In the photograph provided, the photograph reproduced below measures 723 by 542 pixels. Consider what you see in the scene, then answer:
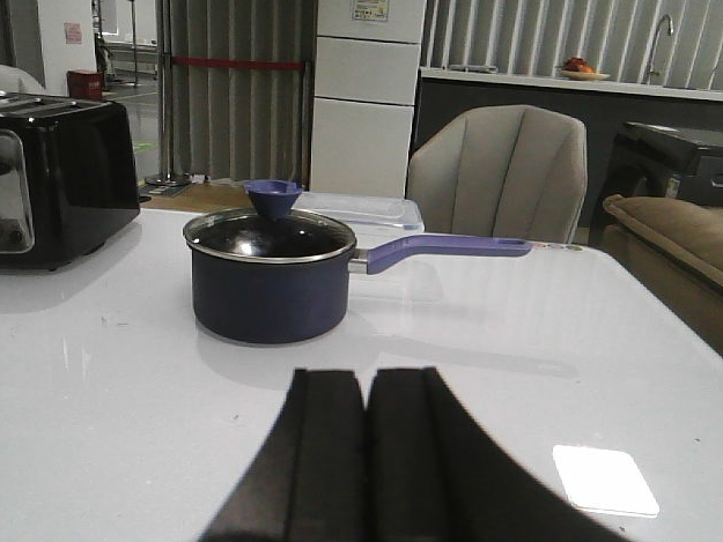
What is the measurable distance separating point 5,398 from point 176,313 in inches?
7.12

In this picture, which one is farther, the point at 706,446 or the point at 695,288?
the point at 695,288

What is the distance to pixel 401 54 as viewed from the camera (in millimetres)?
3088

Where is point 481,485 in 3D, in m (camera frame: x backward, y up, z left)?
(-0.081, -0.030, -0.017)

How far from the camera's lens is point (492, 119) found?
5.155 ft

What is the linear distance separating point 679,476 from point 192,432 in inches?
13.88

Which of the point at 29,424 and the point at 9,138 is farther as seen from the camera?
the point at 9,138

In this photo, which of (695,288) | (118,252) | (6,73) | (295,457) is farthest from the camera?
(6,73)

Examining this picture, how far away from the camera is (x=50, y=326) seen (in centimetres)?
54.6

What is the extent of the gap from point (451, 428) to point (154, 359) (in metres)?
0.46

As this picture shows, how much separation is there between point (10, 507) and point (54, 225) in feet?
1.22

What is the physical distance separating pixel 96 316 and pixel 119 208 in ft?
0.81

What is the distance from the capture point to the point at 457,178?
160.6cm

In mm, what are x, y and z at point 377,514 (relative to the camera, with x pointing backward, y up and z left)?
(-79, -33, -2)

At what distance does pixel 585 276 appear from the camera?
2.602 ft

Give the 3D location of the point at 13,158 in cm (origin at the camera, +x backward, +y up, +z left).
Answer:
(-59.7, 11.8, 36.6)

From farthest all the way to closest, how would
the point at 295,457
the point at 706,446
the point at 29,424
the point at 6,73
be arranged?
the point at 6,73 > the point at 706,446 > the point at 29,424 > the point at 295,457

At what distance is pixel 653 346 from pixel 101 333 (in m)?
0.56

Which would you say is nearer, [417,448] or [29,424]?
[417,448]

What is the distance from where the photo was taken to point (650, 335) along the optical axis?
63.3 centimetres

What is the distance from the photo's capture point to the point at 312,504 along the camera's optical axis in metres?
0.08

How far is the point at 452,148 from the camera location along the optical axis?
1.58 m

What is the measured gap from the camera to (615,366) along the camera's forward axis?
563mm
